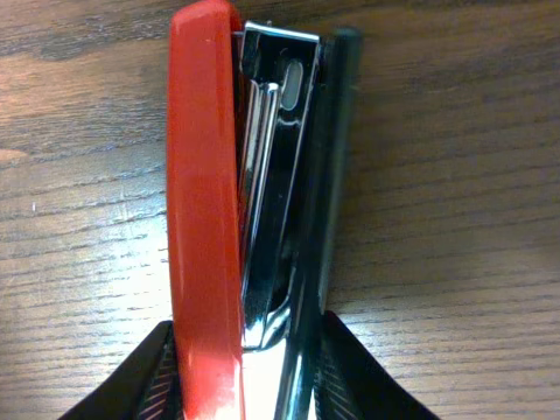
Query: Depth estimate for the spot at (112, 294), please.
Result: Maybe 101 mm.
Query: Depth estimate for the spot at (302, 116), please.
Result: Maybe 77 mm.
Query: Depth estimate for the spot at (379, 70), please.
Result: Maybe 79 mm.
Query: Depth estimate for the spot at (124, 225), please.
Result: Maybe 93 mm.
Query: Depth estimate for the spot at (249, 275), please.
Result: Maybe 81 mm.
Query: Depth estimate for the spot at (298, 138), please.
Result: Maybe 77 mm.
